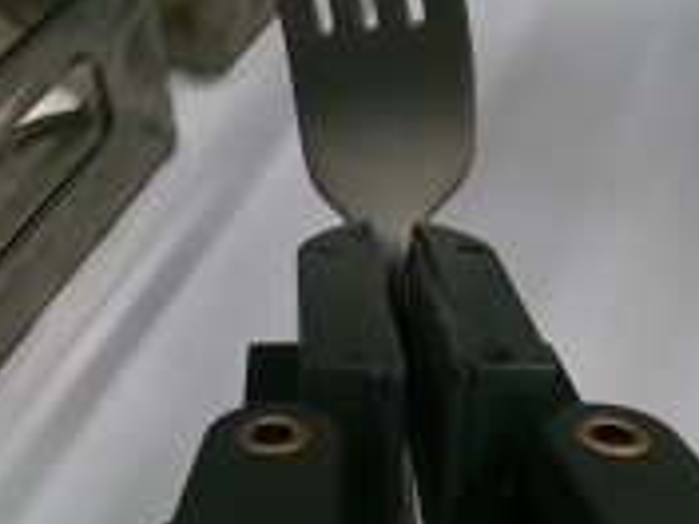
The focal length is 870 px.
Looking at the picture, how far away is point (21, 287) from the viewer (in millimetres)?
221

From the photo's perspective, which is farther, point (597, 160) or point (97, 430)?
point (597, 160)

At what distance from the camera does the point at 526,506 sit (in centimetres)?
7.6

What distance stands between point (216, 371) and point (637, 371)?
0.11m

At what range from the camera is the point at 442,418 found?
7.8cm

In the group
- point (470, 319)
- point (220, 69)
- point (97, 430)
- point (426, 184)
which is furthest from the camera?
point (220, 69)

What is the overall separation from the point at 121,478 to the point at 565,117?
182mm

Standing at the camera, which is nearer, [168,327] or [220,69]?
[168,327]

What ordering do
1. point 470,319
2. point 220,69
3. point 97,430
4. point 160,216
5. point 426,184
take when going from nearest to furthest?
point 470,319 < point 426,184 < point 97,430 < point 160,216 < point 220,69

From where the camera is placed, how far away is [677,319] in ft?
0.79

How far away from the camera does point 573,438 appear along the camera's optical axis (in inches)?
2.75

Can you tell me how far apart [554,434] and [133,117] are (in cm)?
19.9

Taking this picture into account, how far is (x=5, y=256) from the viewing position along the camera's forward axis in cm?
21.0

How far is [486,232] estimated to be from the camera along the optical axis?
0.26m

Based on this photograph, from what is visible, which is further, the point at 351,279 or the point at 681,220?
the point at 681,220

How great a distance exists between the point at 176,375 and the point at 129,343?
0.02 m

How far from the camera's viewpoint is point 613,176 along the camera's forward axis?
274 millimetres

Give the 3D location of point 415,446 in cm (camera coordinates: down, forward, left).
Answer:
(1.9, 8.8, -0.6)

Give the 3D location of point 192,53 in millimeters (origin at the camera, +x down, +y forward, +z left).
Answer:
(-70, 287, 53)

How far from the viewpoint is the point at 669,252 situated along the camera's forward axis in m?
0.26

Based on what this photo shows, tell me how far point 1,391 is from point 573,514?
191 millimetres

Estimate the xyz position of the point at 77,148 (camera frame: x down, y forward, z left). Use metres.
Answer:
(-0.036, 0.273, 0.088)

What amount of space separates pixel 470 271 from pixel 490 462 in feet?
0.07
